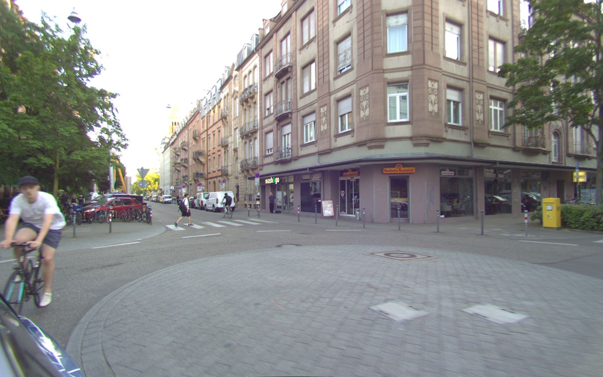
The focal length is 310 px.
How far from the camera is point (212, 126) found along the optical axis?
46702mm

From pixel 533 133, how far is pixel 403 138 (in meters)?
12.1

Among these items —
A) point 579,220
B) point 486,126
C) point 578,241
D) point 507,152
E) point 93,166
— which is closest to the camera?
point 578,241

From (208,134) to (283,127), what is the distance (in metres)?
26.3

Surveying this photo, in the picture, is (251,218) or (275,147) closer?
(251,218)

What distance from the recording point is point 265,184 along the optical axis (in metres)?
28.7

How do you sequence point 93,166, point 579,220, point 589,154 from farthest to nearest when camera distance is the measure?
point 589,154 → point 93,166 → point 579,220

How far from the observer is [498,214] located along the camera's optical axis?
2224cm

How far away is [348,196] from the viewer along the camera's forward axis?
63.3ft

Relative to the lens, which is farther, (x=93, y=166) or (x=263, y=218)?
(x=263, y=218)

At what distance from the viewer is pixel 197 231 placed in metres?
14.6

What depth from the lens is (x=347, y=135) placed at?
18.4m

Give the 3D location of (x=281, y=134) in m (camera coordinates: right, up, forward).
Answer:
(-1.27, 4.27, 26.30)

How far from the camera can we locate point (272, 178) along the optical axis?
2649cm

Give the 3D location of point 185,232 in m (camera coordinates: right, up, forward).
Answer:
(-5.08, -1.99, 14.26)

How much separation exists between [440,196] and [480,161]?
259cm

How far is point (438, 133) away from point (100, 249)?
15.3 metres

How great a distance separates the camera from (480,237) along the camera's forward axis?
37.5 ft

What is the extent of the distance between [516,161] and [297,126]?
14.5 meters

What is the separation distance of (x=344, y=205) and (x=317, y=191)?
113 inches

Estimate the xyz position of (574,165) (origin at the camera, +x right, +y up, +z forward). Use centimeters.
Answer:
(2071, 159, 2333)

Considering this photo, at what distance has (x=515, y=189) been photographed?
19.3m

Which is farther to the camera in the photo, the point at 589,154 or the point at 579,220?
the point at 589,154
